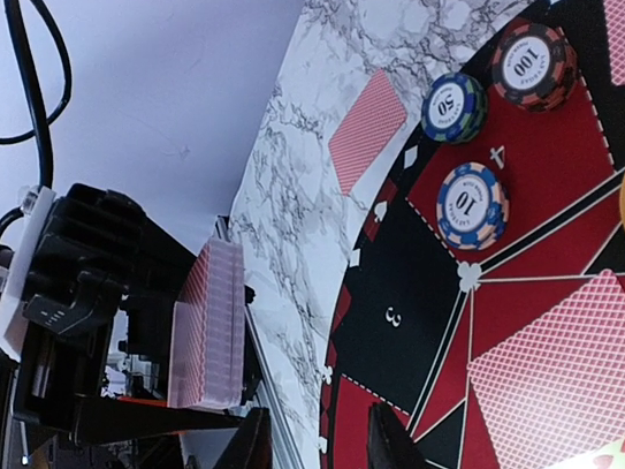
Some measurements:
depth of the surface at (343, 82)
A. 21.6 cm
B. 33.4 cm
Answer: B.
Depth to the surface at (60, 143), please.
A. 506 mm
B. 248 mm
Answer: A.
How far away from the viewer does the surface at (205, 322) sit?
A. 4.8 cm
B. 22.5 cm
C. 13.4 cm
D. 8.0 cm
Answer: C.
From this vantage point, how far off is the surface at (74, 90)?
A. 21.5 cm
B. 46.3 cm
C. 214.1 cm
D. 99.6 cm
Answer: B.
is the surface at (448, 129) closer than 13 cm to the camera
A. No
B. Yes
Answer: A.
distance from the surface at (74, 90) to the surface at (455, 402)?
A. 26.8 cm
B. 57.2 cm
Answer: B.
